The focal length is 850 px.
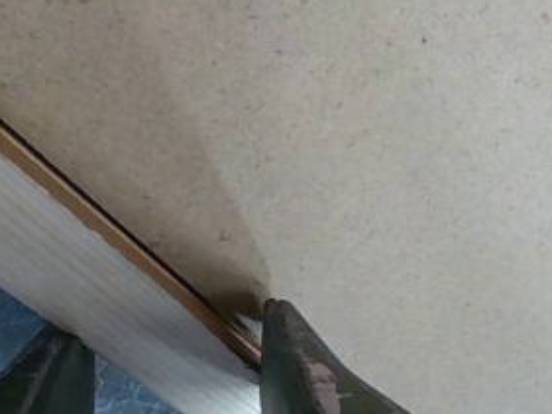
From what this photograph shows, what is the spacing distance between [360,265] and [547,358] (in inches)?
2.78

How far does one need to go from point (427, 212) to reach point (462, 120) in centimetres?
1.9

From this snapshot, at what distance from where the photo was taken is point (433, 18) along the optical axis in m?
0.136

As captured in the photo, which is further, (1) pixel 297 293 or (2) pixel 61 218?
(1) pixel 297 293

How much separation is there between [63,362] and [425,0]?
0.250 ft

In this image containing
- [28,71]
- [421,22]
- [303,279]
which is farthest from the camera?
[303,279]

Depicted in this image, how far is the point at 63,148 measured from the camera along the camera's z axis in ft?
0.394

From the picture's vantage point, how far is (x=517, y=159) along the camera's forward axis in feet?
0.533

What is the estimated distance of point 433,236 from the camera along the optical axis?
0.165m

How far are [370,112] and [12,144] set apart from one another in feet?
0.193

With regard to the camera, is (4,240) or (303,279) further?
(303,279)

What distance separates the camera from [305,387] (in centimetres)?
10.2

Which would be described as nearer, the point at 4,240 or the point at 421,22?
the point at 4,240

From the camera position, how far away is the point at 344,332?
0.170 meters

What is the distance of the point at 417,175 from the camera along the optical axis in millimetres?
154

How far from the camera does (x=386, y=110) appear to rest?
0.467 ft

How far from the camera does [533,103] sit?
156mm

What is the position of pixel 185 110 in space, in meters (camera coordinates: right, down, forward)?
(-0.014, -0.014, 0.126)

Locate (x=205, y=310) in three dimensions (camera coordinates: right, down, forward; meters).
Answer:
(-0.012, 0.018, 0.144)

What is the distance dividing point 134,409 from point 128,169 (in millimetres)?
61

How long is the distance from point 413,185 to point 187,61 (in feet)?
0.174

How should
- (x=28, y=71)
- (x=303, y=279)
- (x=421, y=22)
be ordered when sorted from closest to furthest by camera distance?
(x=28, y=71) < (x=421, y=22) < (x=303, y=279)

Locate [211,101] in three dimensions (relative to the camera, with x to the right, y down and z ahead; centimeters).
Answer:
(-1.0, -1.6, 12.7)
